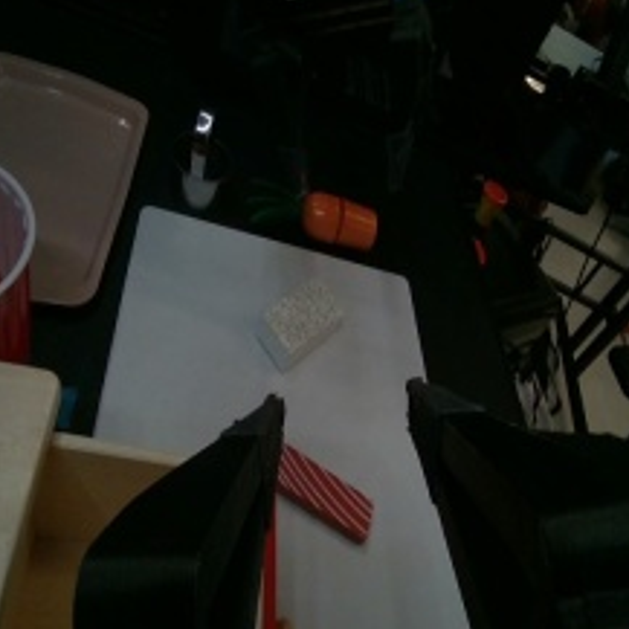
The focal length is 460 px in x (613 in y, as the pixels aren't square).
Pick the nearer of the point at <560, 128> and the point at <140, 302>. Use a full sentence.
Between the point at <560, 128> and the point at <140, 302>, the one closer to the camera is the point at <140, 302>.
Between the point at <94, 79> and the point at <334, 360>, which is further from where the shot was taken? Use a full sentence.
Between the point at <334, 360> and the point at <94, 79>, the more distant from the lens is the point at <94, 79>.
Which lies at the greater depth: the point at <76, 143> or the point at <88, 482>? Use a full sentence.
Of the pair the point at <76, 143> and the point at <88, 482>, the one farther out is the point at <76, 143>.
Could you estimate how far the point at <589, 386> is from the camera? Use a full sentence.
Seen from the camera, the point at <589, 386> lies at a depth of 67.1 inches.
